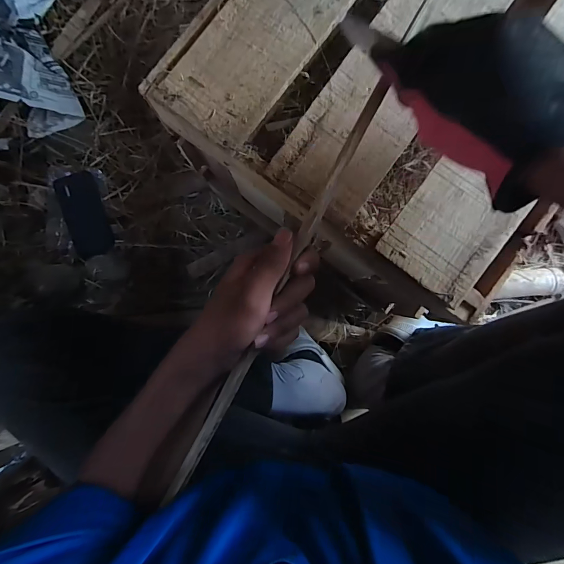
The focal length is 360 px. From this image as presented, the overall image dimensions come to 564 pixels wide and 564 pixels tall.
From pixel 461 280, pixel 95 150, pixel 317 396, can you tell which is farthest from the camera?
pixel 95 150

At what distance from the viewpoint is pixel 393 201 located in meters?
0.32

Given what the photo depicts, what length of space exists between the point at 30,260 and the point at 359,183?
69.8 centimetres

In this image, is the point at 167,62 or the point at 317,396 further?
the point at 317,396

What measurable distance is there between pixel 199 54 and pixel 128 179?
0.47 meters

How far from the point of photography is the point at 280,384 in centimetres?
55.0

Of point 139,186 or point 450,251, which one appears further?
point 139,186

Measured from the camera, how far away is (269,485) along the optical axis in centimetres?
34.1

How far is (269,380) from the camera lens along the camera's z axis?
1.808 ft

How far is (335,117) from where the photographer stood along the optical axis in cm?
32.3

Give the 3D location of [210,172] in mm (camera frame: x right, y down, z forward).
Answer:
(-118, -182, 593)

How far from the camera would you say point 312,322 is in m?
0.67

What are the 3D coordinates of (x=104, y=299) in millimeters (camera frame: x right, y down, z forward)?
(-362, 36, 730)

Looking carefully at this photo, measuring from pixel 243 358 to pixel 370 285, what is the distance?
0.34 metres

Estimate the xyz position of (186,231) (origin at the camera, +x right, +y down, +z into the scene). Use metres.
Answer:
(-0.189, -0.101, 0.713)

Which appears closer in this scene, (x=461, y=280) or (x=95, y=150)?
(x=461, y=280)

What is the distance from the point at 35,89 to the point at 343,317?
0.73 metres

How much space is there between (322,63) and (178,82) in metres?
0.13

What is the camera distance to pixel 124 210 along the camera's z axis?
73.5cm

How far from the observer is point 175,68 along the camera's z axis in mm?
324

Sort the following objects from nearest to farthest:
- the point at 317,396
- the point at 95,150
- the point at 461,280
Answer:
the point at 461,280 → the point at 317,396 → the point at 95,150

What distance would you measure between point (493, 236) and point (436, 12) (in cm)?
20.9

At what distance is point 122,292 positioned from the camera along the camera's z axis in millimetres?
737
